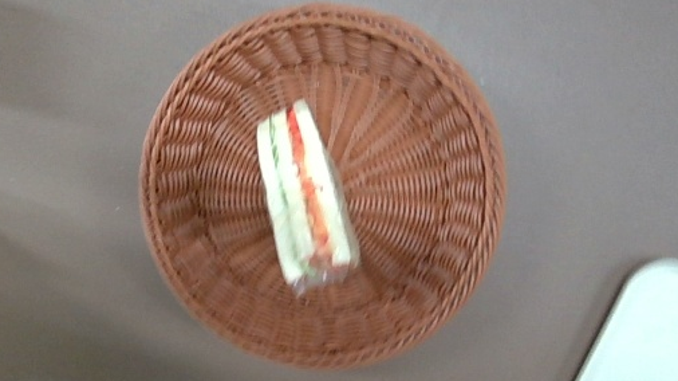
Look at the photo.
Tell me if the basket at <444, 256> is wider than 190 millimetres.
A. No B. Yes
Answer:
B
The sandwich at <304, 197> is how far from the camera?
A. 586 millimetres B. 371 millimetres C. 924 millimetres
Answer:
B
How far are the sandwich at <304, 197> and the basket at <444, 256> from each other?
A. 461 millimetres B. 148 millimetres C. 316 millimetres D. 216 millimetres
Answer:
B
